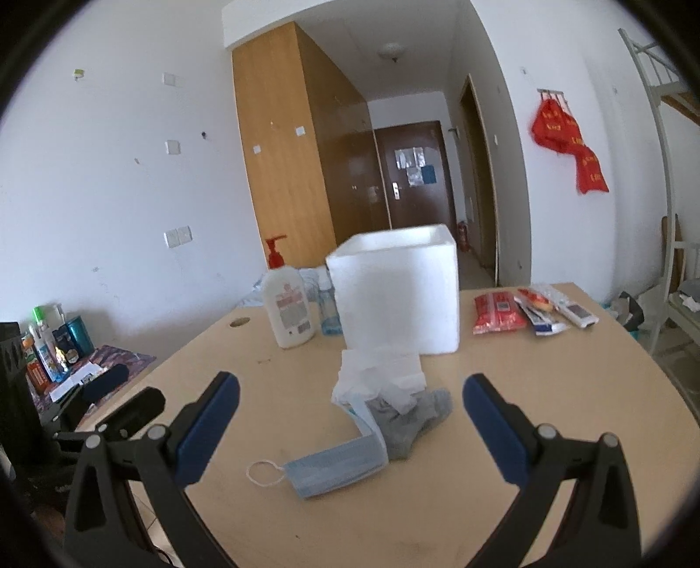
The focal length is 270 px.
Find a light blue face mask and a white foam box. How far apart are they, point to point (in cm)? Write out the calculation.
Light blue face mask: pixel (334, 468), depth ≈ 20.2 cm
White foam box: pixel (394, 281), depth ≈ 34.3 cm
Offset across the image ≈ 18.6 cm
Depth offset = 34.3 − 20.2 = 14.1 cm
Straight-line distance = √(offset across the image² + depth offset²) = √(18.6² + 14.1²) = 23.3 cm
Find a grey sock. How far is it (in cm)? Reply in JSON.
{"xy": [433, 407], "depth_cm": 25.0}
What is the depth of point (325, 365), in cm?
40.6
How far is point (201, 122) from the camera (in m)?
1.239
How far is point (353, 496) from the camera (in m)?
0.191
